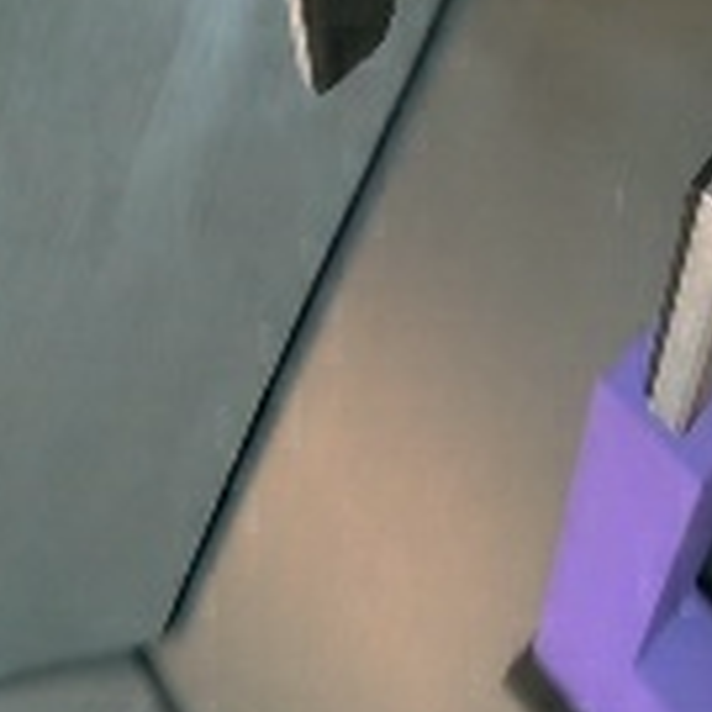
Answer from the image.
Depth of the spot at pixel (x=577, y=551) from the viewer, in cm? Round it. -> 22 centimetres
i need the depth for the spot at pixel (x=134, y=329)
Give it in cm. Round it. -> 36 centimetres
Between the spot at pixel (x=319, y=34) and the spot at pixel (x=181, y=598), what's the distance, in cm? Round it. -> 29 centimetres
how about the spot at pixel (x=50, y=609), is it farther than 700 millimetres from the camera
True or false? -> False
